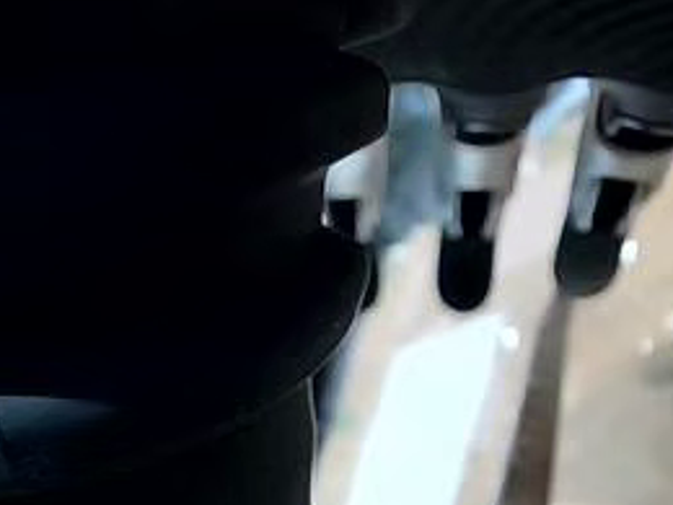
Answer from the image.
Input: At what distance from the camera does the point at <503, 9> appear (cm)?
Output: roughly 8.1 cm
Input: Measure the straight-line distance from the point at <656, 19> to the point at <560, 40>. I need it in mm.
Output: roughly 9 mm
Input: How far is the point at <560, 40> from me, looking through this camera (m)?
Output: roughly 0.084 m
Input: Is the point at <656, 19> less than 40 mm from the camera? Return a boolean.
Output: false
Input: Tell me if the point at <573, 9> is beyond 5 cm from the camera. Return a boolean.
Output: true
